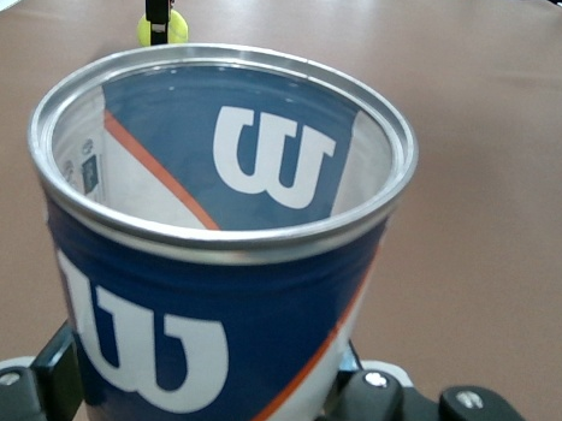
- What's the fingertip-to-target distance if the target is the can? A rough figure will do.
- around 10 cm
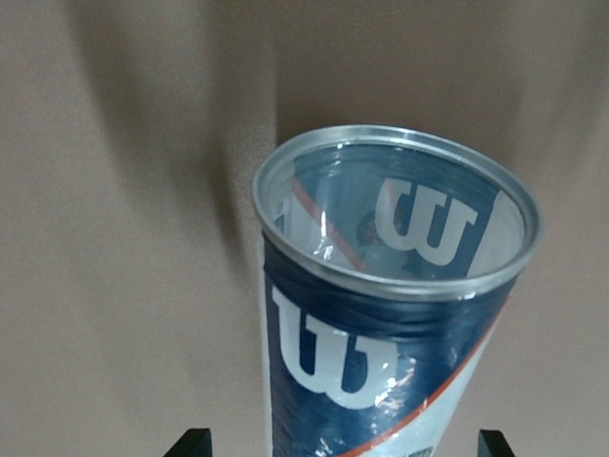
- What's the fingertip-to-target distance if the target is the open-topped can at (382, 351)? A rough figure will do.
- around 8 cm
